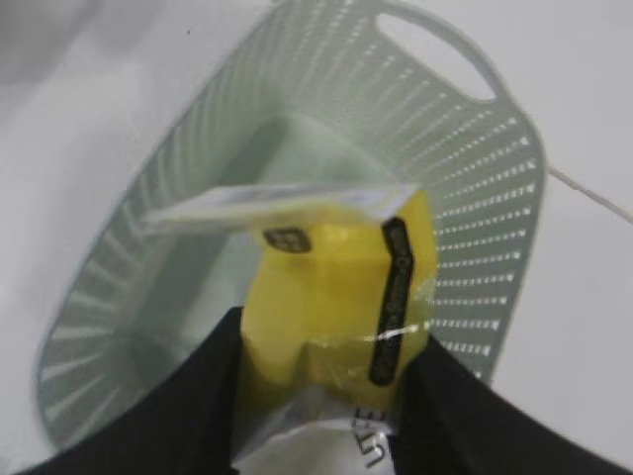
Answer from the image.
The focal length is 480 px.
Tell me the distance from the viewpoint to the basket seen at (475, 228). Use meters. About 0.254 m
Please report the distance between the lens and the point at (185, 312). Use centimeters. About 24.5 cm
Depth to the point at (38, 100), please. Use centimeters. About 24.8 cm
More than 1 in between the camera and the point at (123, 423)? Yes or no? Yes
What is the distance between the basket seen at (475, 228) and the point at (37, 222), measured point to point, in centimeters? About 21.9 cm
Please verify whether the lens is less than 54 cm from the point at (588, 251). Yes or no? Yes
